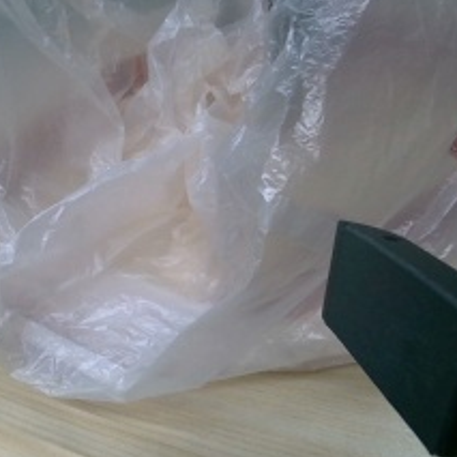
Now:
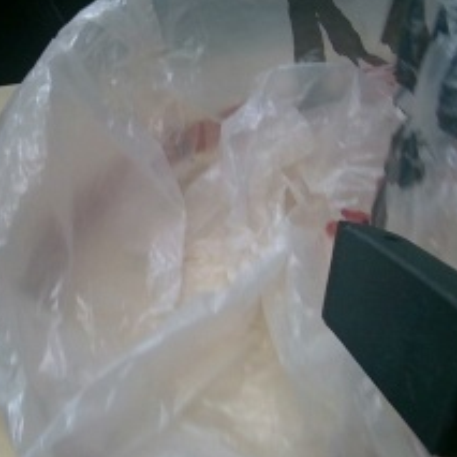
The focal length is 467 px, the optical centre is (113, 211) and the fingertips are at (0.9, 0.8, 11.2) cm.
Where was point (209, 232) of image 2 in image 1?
[145, 144]
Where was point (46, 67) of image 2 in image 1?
out of view
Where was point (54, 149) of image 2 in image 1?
out of view
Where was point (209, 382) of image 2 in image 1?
[139, 239]
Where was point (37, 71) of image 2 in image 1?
out of view
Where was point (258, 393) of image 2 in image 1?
[183, 250]
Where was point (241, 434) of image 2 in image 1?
[166, 276]
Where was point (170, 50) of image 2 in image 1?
out of view
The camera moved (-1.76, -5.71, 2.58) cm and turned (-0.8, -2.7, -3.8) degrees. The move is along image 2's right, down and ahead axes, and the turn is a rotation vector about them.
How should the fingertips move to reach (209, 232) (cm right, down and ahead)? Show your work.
Same point in image 1: (145, 144)
Lens distortion: small
Corrected for the turn = (145, 144) rotated by (0.8, 2.7, 3.8) degrees = (172, 140)
Disparity in y = 140 − 232 = -92 px
Pixels from centre = 140 − 211 = -71 px
Depth = (focal length × move down − pixels from centre × move ahead) / disparity = (467 × (-5.71) − (-71) × 2.58) / (-92) = (-2666.57 − (-183.18)) / (-92) = -2483.39 / (-92) = 27.0 cm
Right of the camera = (x − centre x) × depth / focal length = (209 − 113) × 27.0 / 467 = 5.6 cm
Down from the camera = (y − centre y) × depth / focal length = (232 − 211) × 27.0 / 467 = 1.2 cm
From the fingertips = (right, down, depth) − fingertips = (5.6, 1.2, 27.0) − (0.9, 0.8, 11.2) = (4.7, 0.4, 15.8) cm
Between the fingers? no
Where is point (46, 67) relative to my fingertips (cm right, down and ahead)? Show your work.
Same point in image 1: out of view, so can't triangulate
Depth by eye ≈ 22.0 cm
Right of the camera = (x − centre x) × depth / focal length = (46 − 113) × 22.0 / 467 = -3.2 cm
Down from the camera = (y − centre y) × depth / focal length = (67 − 211) × 22.0 / 467 = -6.8 cm
From the fingertips = (right, down, depth) − fingertips = (-3.2, -6.8, 22.0) − (0.9, 0.8, 11.2) = (-4.1, -7.6, 10.8) cm
Between the fingers? no
